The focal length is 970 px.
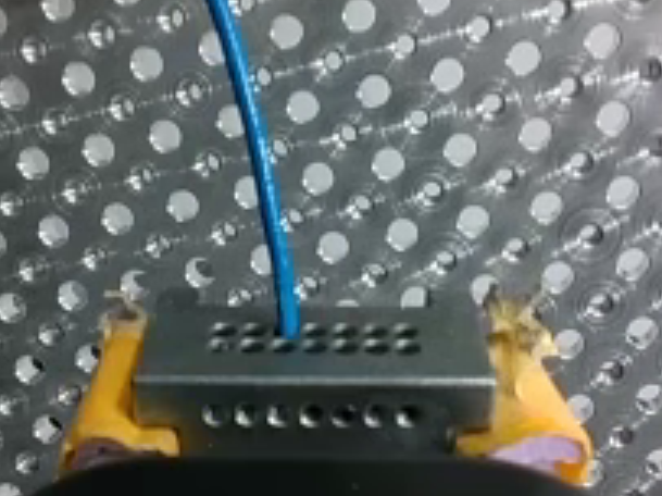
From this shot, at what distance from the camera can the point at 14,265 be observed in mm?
292

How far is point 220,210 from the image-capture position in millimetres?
282

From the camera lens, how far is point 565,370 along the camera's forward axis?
28.2 cm

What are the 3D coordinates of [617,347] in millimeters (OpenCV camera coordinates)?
(82, 28, 279)

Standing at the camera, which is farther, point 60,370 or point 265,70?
point 60,370

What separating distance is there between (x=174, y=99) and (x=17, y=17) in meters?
0.049

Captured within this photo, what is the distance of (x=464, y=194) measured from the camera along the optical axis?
27.4 cm

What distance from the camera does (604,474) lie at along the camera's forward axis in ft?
0.944

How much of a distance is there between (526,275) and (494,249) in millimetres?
12

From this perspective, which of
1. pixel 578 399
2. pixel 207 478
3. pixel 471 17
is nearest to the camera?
pixel 207 478

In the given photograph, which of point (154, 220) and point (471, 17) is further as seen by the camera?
point (154, 220)

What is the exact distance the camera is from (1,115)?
0.282 m

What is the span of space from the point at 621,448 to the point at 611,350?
0.100 feet

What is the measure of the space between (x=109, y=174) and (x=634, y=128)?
14.6 cm

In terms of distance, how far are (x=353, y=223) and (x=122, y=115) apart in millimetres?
73

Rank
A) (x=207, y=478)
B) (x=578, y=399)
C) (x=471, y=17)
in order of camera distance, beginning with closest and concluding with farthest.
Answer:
1. (x=207, y=478)
2. (x=471, y=17)
3. (x=578, y=399)

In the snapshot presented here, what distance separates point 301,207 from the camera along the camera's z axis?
0.279 metres

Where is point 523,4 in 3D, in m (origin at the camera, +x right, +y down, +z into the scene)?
(0.050, -0.063, 0.261)

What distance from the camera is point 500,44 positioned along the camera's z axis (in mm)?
263

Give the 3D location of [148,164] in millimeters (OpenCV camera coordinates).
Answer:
(-52, -24, 281)

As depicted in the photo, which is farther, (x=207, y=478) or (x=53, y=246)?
(x=53, y=246)

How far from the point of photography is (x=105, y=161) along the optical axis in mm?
282

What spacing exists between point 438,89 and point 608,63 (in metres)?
0.044
